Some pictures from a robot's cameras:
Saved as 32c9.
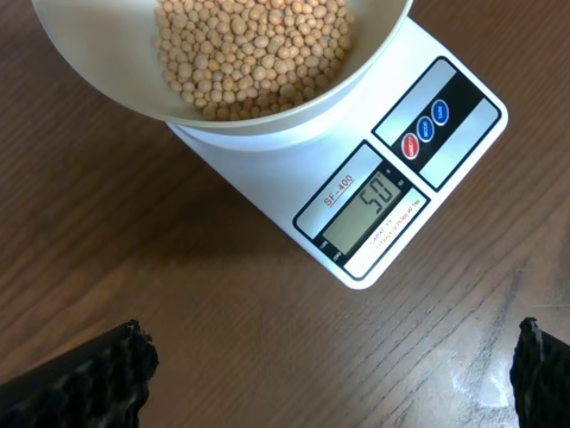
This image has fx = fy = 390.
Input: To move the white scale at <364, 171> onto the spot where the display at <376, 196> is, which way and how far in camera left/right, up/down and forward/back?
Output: Right by 0.8 cm / down by 1.5 cm / forward by 0.0 cm.
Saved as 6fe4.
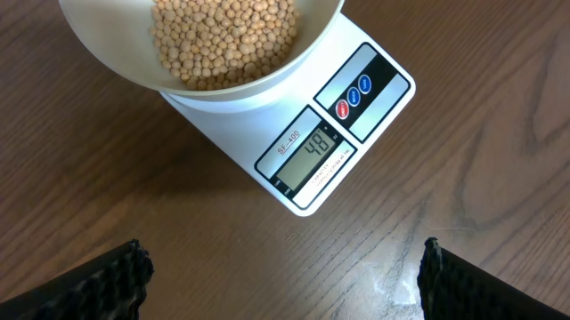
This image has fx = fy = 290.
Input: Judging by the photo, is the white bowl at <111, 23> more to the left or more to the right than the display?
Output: Left.
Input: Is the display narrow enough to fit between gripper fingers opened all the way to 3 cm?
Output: Yes.
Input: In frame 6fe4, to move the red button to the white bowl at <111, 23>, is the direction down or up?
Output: Up.
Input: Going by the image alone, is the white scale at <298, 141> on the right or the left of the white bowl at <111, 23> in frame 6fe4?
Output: Right.
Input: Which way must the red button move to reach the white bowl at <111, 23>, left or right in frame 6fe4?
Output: Left.
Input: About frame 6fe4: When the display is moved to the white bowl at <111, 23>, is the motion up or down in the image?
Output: Up.
